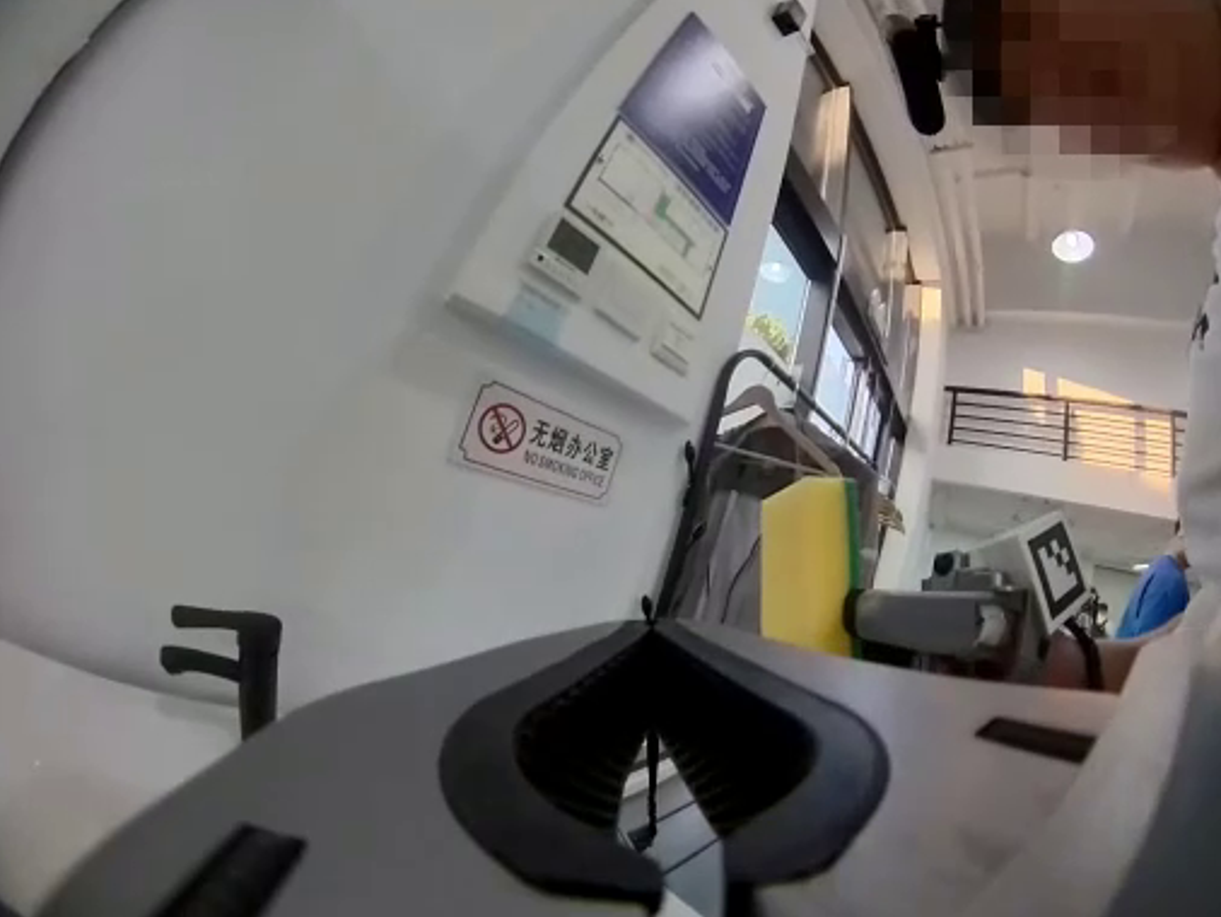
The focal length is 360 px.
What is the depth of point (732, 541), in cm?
79.0
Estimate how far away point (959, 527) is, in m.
4.04
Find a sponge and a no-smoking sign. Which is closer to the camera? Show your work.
Sponge: at (811, 561), depth ≈ 17.6 cm
No-smoking sign: at (536, 440), depth ≈ 50.3 cm
Comparison: 17.6 < 50.3
Closer: sponge
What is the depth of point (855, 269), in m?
1.90
